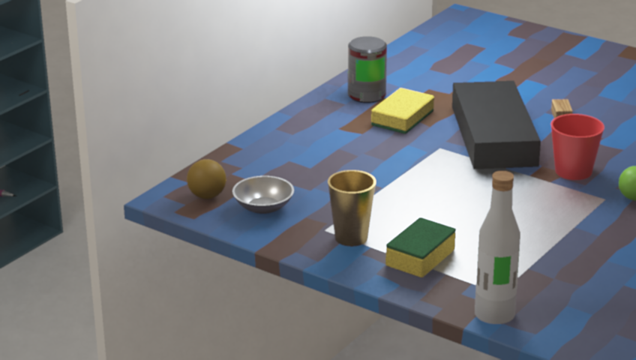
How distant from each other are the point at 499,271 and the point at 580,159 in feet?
1.562

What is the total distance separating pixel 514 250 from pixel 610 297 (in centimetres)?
20.8

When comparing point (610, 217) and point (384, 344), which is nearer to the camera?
point (610, 217)

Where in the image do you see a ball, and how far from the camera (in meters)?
(206, 178), 2.499 meters

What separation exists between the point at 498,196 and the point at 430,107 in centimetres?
71.4

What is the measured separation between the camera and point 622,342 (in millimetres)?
2162

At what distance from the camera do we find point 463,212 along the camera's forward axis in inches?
98.21

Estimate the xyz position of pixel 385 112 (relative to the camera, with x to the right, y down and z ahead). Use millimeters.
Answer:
(123, -125, 2758)

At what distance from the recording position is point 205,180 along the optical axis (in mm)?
2499

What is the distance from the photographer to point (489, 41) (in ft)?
10.252

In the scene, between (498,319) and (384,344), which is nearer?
(498,319)

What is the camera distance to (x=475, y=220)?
8.111 ft

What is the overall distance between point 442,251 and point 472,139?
0.340 m

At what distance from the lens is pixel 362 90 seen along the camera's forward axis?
9.354 ft

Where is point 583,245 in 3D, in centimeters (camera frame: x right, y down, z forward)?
(42.5, 10.5, 240.0)

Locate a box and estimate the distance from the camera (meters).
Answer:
(495, 125), 2.662 meters

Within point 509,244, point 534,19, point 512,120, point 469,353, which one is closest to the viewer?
point 509,244

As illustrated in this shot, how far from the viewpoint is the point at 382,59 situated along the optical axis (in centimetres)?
283.2

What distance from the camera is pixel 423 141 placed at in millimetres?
2725
